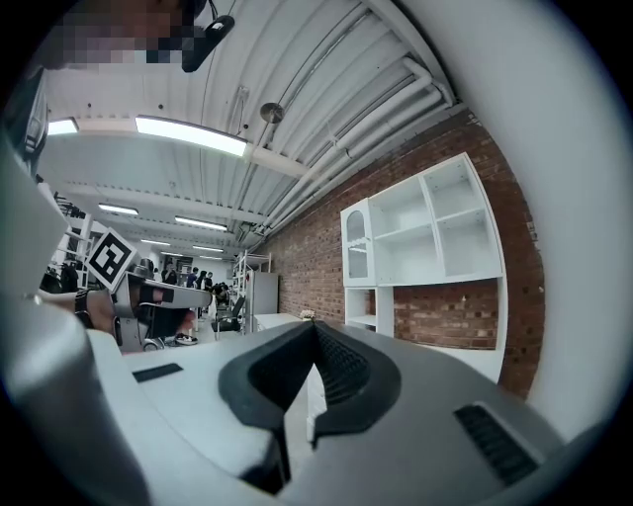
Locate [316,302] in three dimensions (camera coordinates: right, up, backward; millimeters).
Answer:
(-29, -695, -1910)

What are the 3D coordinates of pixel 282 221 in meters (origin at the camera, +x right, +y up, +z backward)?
(-0.685, 0.545, -2.790)

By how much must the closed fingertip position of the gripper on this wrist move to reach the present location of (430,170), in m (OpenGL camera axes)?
(0.648, 0.509, -0.569)

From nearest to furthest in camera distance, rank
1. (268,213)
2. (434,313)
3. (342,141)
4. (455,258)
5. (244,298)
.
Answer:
(455,258)
(434,313)
(342,141)
(244,298)
(268,213)

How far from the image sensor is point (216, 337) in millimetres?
2173

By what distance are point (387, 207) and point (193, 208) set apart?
3540 millimetres

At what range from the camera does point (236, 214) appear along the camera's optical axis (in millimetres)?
3069

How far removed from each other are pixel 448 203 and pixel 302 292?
6.702ft

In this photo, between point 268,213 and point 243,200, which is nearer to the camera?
point 243,200

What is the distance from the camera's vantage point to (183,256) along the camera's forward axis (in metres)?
3.894

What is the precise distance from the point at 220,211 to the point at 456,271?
378.7 cm

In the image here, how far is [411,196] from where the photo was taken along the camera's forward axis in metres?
0.944

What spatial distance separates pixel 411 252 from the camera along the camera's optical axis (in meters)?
0.959

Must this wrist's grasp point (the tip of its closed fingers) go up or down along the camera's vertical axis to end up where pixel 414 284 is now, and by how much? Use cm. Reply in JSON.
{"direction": "down", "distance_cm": 13.1}

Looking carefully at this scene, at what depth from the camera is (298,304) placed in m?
2.265

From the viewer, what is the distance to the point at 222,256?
4394 mm

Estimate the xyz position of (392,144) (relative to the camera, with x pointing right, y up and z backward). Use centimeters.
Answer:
(70.5, 100.9, -116.9)

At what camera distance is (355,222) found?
112.2cm

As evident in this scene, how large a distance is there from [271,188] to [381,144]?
1.889 m

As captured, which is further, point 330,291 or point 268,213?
point 268,213

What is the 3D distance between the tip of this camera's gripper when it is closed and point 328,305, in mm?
1712

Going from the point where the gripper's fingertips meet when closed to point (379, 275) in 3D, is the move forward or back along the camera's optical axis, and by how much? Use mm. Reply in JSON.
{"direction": "forward", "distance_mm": 836}

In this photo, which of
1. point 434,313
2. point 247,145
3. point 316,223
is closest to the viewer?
point 434,313

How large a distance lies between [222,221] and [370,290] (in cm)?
394.7

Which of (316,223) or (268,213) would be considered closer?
(316,223)

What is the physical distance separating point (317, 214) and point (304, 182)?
54.3 cm

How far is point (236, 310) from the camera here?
2.448 m
